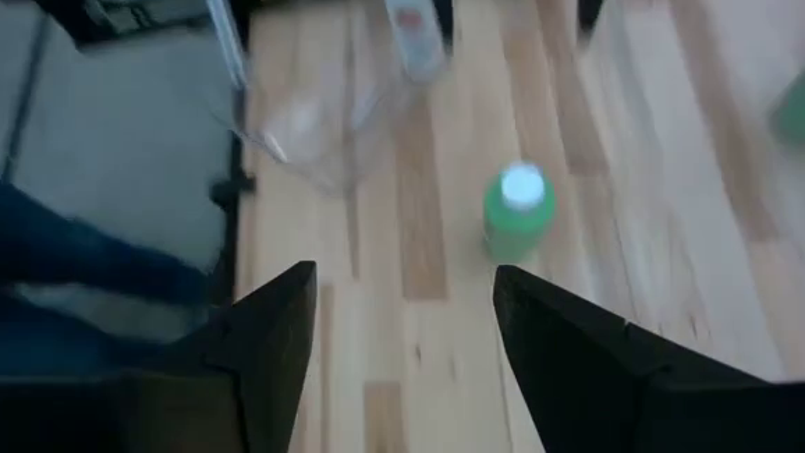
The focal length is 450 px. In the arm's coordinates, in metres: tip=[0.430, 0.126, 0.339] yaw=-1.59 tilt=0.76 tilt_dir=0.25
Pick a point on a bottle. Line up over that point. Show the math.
Bottle: pixel (518, 208)
Where the gripper would land: (466, 352)
Offset right in the image ≈ 0.046 m
Offset up in the image ≈ 0.085 m
Image right, in the arm's axes = (cos(yaw), sin(yaw)) = (cos(-1.59), sin(-1.59)) = (-0.019, -1.000)
Image up, in the arm's axes = (-sin(yaw), cos(yaw)) = (1.000, -0.019)
Move = offset right * image right + offset up * image up = 0.046 * (-0.019, -1.000) + 0.085 * (1.000, -0.019) = (0.084, -0.048) m
Goal = tip + move = (0.430, 0.126) + (0.084, -0.048) = (0.514, 0.078) m
Distance to move = sqrt(0.084^2 + (-0.048)^2) = 0.097 m
Lined up before moving (within 0.02 m)? 0.097 >= 0.02, so no
